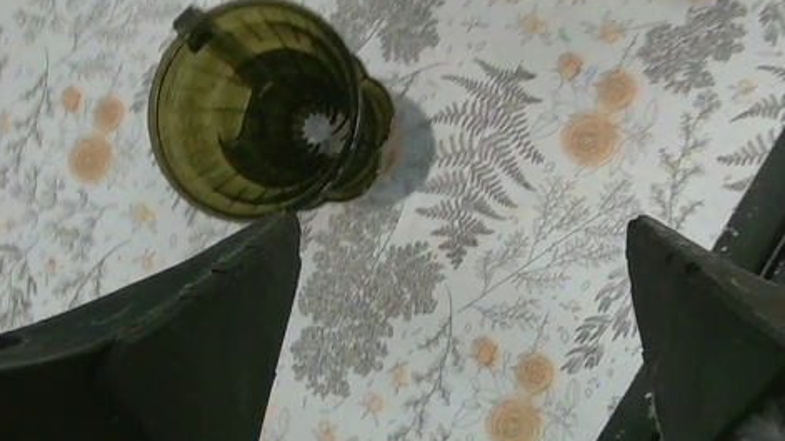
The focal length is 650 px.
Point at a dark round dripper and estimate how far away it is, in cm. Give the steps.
Pixel: (270, 118)
Edge pixels: (148, 124), (382, 88)
Span in pixels = sqrt((382 - 148)^2 + (124 - 88)^2) = 237 px
Real span: about 11.9 cm
Depth = focal length * real span / span in pixels = 650 * 11.9 / 237 = 32.6 cm
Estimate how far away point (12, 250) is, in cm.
54.4
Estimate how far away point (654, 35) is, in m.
0.48
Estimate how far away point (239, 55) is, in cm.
33.2
